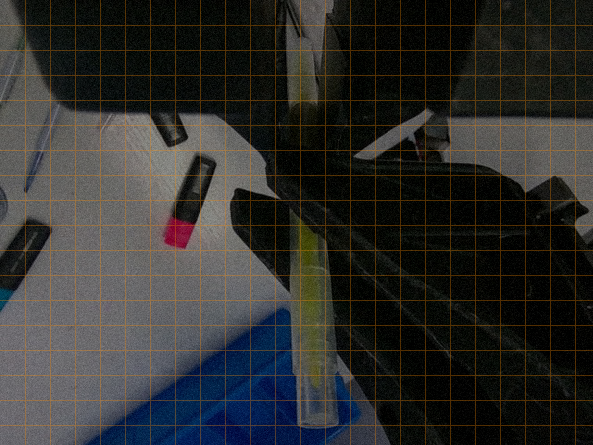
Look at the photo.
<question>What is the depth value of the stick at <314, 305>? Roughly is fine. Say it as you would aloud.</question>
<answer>nine centimetres</answer>
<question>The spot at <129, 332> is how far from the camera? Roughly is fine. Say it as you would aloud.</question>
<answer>forty-four centimetres</answer>
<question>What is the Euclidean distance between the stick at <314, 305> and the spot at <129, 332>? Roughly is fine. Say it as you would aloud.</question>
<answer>forty-two centimetres</answer>
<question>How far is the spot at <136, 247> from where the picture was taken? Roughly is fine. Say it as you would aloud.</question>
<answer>forty-one centimetres</answer>
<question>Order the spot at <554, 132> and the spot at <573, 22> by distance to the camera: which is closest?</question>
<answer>the spot at <573, 22></answer>
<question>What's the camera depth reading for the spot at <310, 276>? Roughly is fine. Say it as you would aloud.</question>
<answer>ten centimetres</answer>
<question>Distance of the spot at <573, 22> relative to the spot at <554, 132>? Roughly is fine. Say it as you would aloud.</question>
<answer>sixty-nine centimetres</answer>
